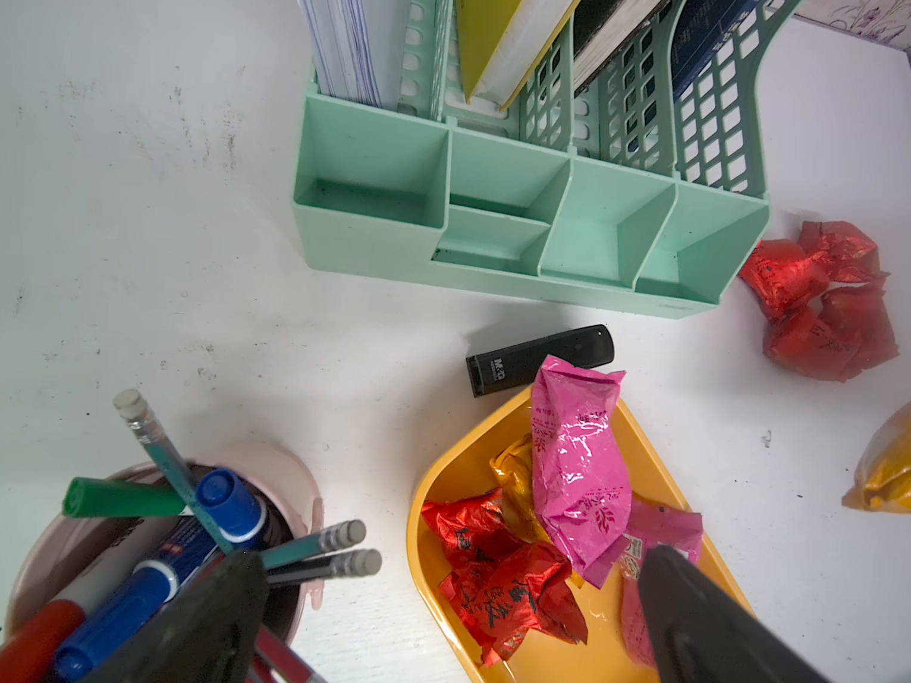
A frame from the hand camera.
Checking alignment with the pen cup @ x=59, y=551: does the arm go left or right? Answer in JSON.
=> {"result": "left"}
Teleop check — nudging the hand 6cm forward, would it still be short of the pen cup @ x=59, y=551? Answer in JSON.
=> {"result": false}
